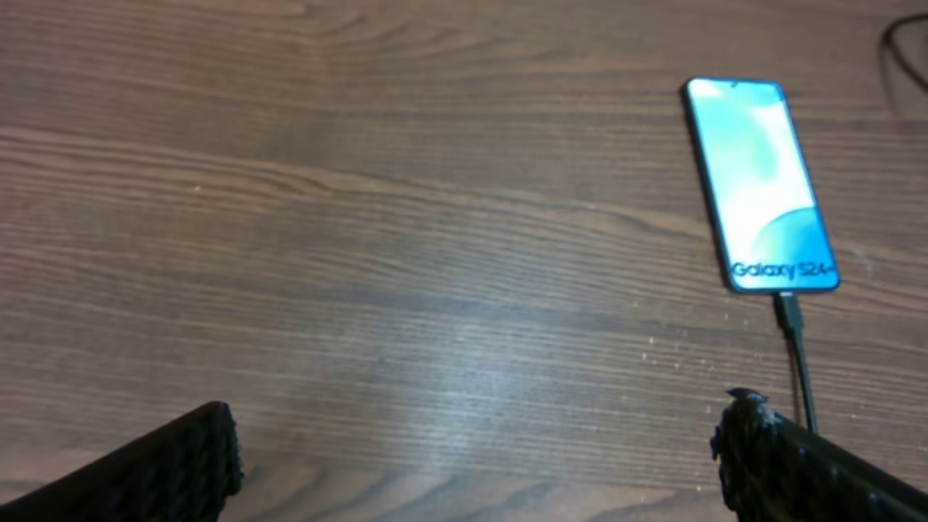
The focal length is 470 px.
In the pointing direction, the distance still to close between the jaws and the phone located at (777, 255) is 195mm.
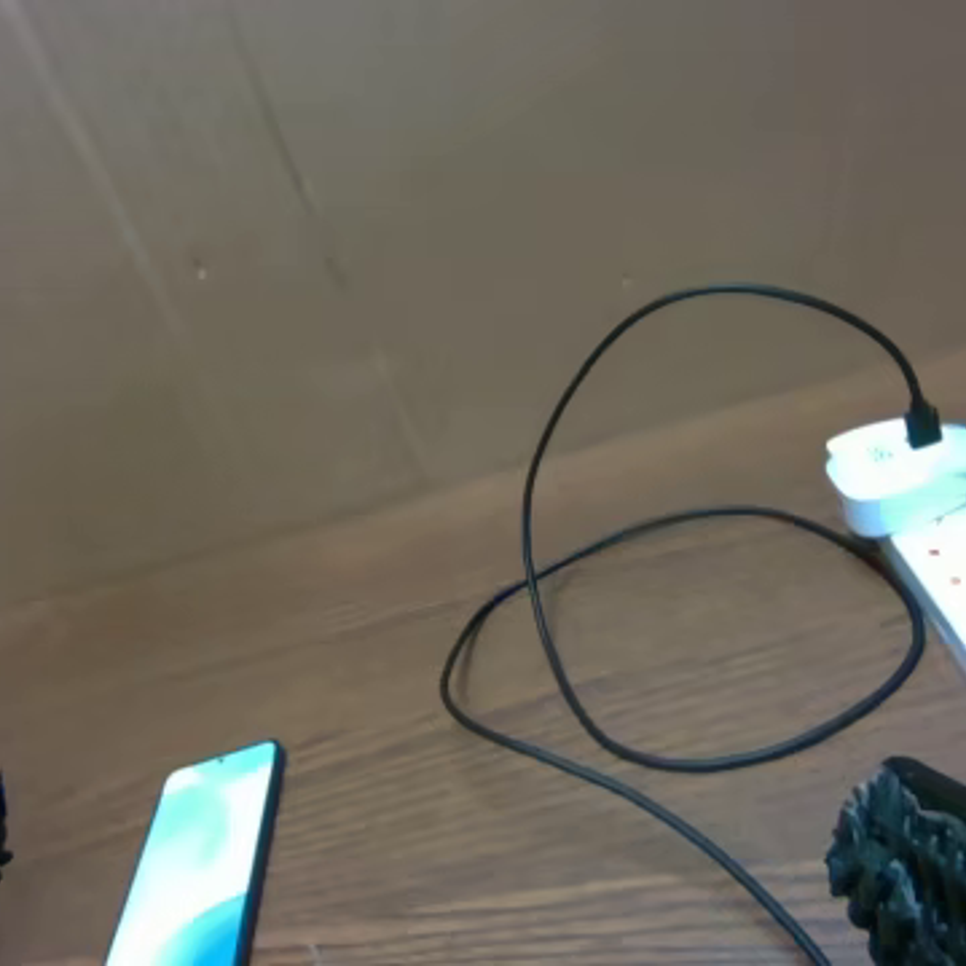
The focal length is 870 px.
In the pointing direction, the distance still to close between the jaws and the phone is 219mm.
